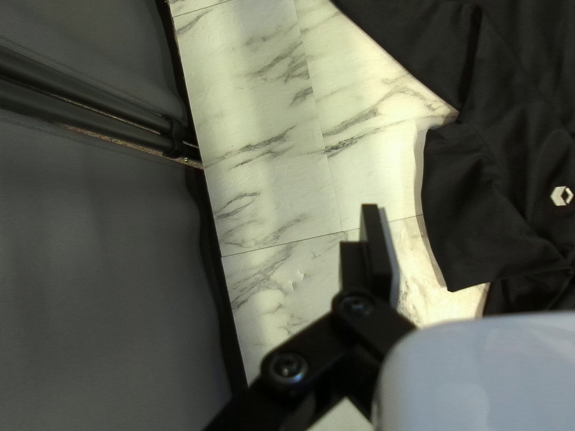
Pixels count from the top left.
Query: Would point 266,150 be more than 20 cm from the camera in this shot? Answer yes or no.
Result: yes
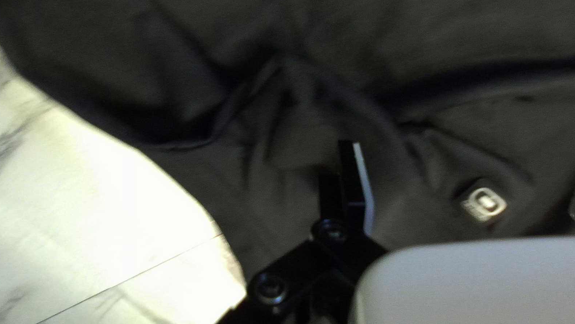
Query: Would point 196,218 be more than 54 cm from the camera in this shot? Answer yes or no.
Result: no
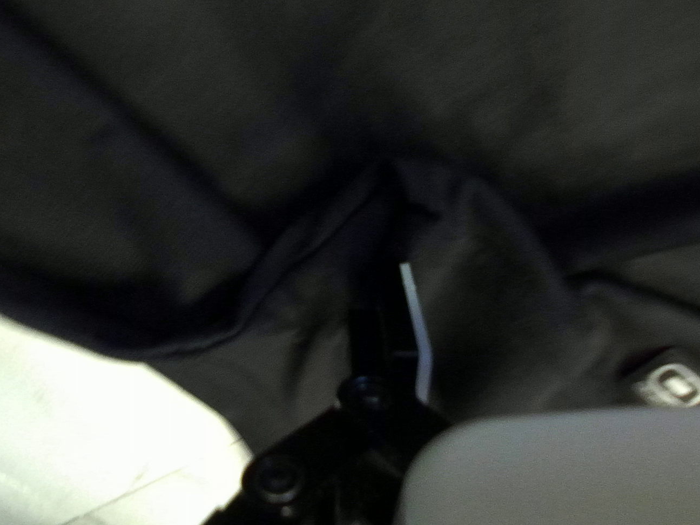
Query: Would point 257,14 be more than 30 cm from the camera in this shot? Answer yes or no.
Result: no
